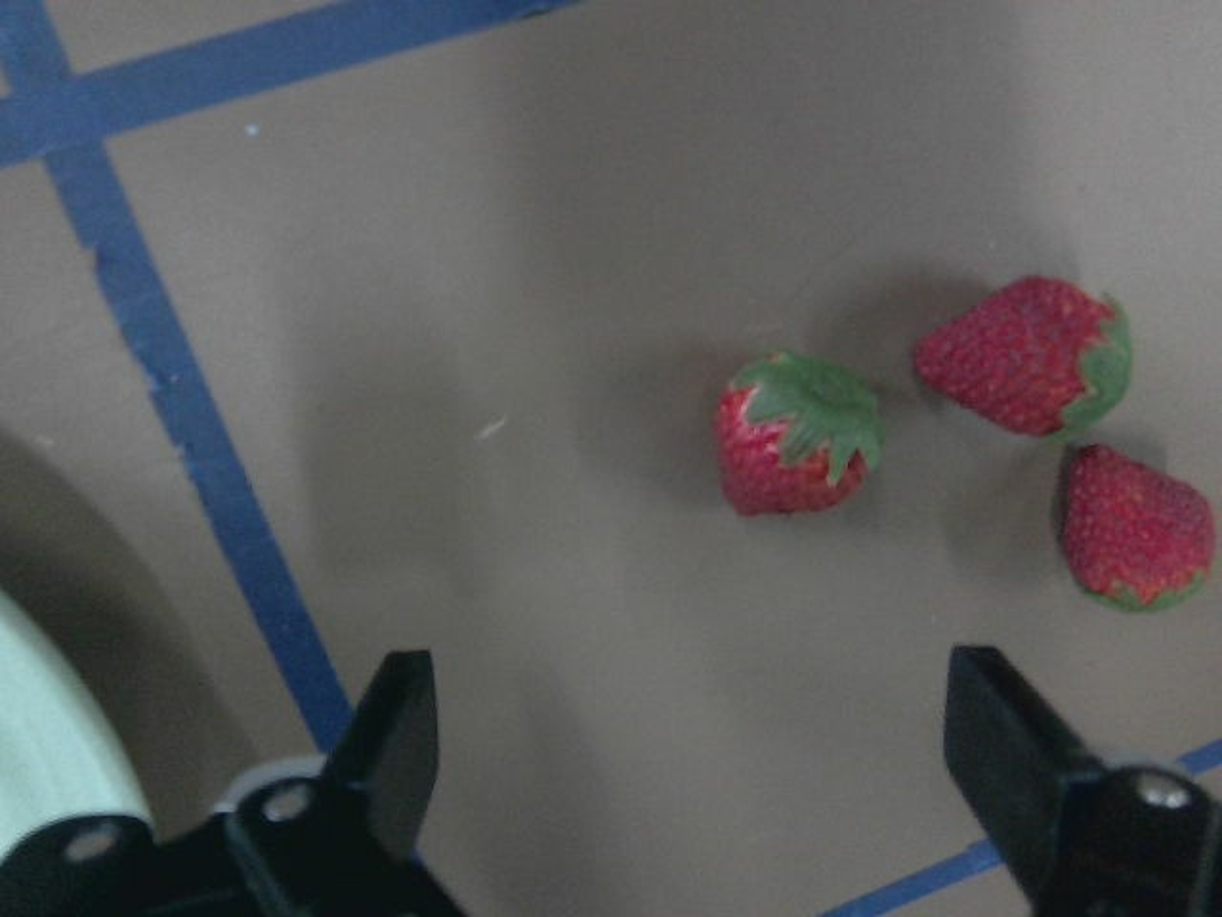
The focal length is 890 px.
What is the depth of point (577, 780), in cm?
20.7
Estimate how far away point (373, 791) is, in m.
0.111
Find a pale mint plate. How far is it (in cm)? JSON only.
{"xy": [65, 765], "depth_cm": 16.2}
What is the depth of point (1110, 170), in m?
0.189
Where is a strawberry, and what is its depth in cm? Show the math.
Location: (799, 434)
Opposite edges: (719, 440), (878, 421)
Size in pixels = √((878 - 719)² + (440 - 421)²) = 160 px
Physical size ≈ 3.0 cm
Distance from the camera = focal length · physical size / size in pixels = 890 · 3.0 / 160 = 16.7 cm
